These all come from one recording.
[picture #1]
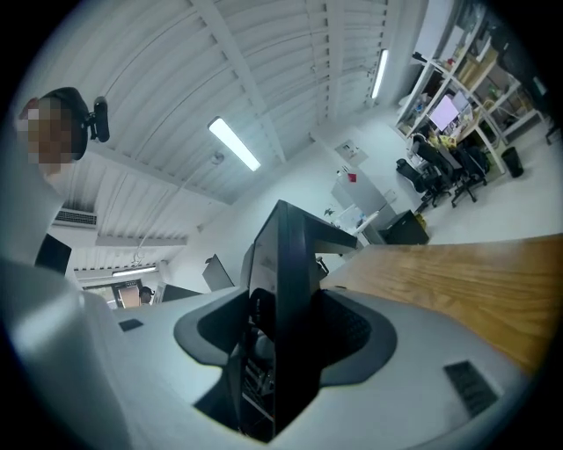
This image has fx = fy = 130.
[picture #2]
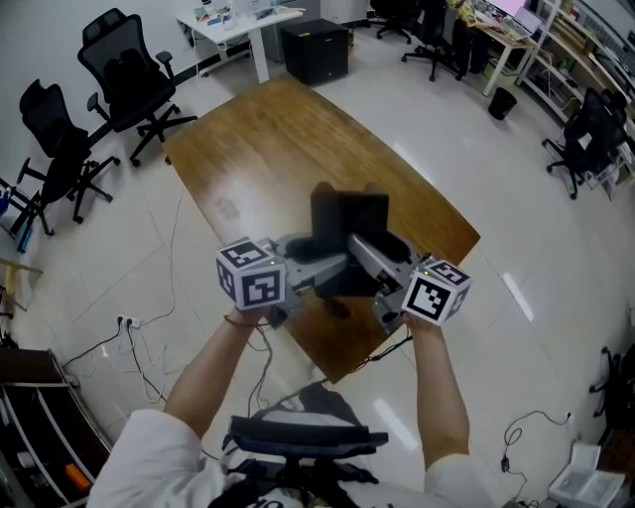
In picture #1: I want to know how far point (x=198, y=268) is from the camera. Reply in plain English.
About 2.96 metres from the camera.
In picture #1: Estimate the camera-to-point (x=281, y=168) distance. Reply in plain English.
Roughly 2.75 metres.
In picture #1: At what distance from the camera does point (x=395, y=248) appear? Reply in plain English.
Roughly 0.47 metres from the viewpoint.
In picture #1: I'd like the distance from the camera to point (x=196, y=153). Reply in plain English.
About 1.57 metres from the camera.
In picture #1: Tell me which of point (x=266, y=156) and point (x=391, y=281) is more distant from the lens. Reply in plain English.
Point (x=266, y=156), by depth.
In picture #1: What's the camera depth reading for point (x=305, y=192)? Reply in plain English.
2.56 metres, roughly.
